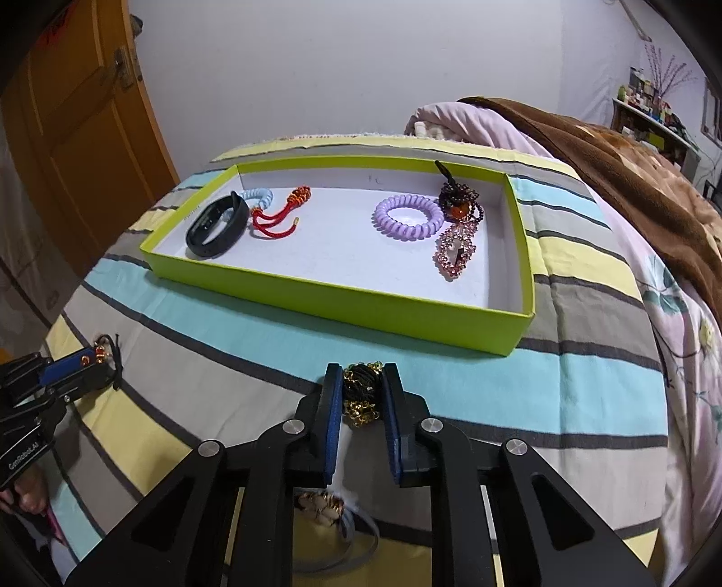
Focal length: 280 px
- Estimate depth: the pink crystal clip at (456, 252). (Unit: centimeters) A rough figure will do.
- About 17 centimeters.
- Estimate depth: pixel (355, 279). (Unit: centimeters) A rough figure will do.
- About 17 centimeters.
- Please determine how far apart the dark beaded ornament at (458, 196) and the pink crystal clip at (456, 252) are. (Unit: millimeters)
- About 54 millimeters.
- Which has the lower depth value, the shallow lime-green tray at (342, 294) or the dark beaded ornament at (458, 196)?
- The shallow lime-green tray.
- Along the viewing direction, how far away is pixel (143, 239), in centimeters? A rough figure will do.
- About 25 centimeters.
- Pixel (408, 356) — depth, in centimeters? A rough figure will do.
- About 13 centimeters.
